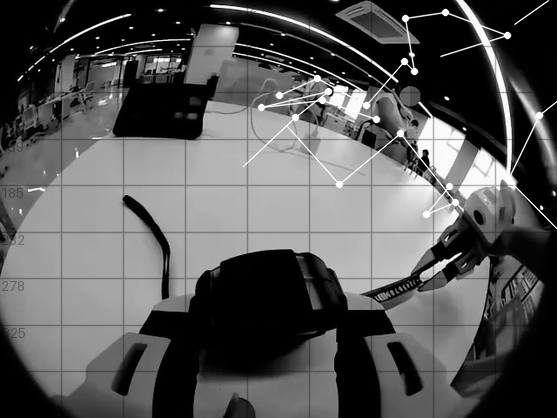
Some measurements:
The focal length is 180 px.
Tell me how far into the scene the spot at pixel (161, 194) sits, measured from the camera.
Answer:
Somewhere near 0.217 meters.
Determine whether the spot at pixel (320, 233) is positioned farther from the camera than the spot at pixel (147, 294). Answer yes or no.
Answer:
yes
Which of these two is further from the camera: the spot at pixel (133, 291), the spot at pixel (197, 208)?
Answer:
That's the spot at pixel (197, 208).
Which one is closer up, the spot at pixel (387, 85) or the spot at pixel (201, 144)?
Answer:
The spot at pixel (201, 144), by the look of it.
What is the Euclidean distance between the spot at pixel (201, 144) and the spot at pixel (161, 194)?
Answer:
Around 0.193 meters, point to point.
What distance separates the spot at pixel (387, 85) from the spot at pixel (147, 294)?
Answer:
Estimated: 6.605 meters.
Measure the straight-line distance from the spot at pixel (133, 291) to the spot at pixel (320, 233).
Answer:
Straight line: 0.235 meters.
